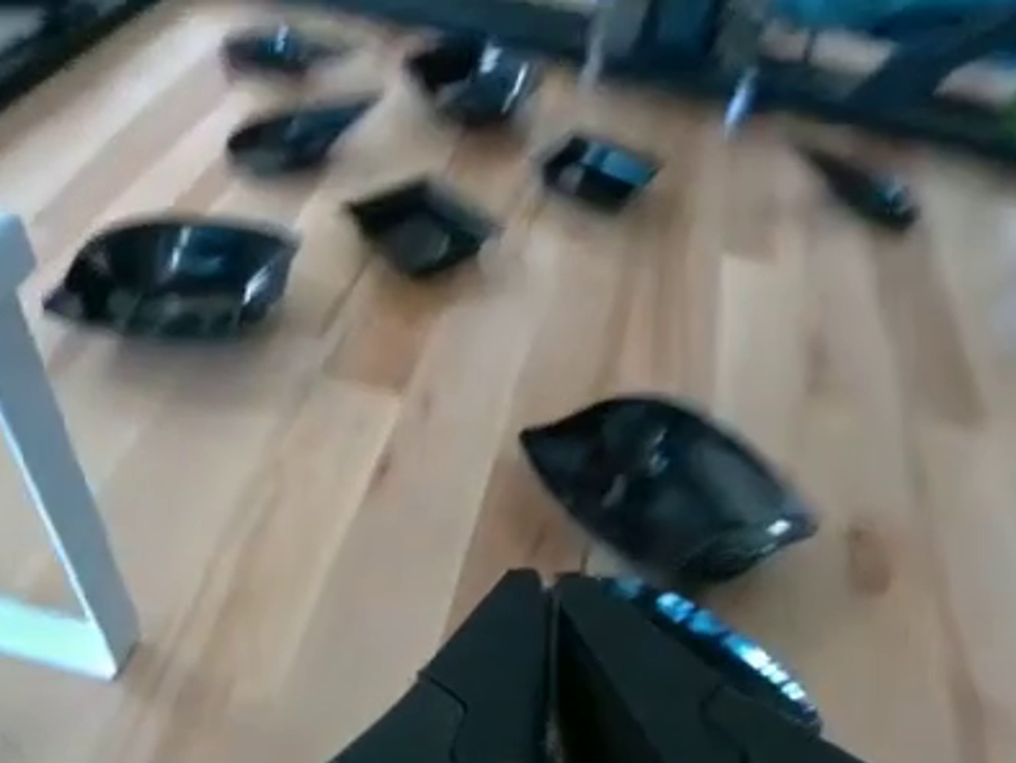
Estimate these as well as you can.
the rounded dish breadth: 8.7 cm
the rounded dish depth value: 30.8 cm
